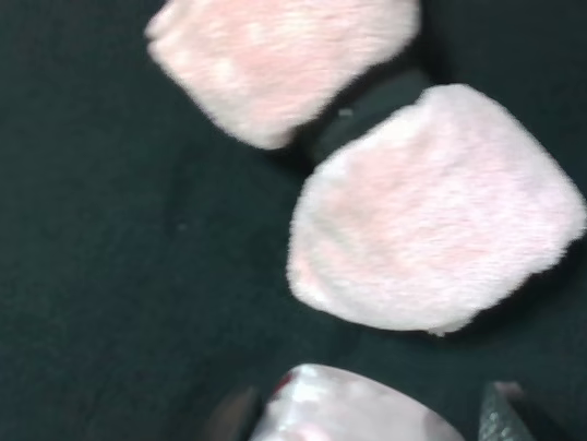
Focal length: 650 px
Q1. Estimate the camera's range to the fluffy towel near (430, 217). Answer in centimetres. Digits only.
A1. 23.6

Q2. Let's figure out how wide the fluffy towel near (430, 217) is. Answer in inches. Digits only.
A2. 3.1

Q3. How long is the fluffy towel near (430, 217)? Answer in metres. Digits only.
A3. 0.117

